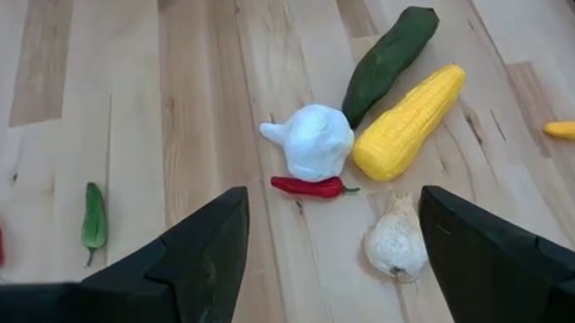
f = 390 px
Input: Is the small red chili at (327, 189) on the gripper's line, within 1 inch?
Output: No
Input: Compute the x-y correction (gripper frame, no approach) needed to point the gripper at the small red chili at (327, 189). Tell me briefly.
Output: Move 0.4 inches right and 3.2 inches down.
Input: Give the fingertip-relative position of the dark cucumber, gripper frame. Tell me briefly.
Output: Travel 2.6 inches right, 0.3 inches up and 9.0 inches forward.
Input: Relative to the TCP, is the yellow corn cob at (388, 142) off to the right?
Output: Yes
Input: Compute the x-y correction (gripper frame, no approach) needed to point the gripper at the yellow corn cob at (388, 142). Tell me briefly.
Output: You'd move 2.1 inches right and 1.8 inches down.
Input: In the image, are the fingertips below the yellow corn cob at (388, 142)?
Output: Yes.
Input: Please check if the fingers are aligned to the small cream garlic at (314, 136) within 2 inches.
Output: Yes
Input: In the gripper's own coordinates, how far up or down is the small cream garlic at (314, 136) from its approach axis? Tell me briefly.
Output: You'd move 1.4 inches down.
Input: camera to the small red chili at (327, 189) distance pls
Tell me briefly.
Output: That's 11.4 inches.
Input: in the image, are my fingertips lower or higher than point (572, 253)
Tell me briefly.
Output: In the image, the fingertips appear higher than point (572, 253).
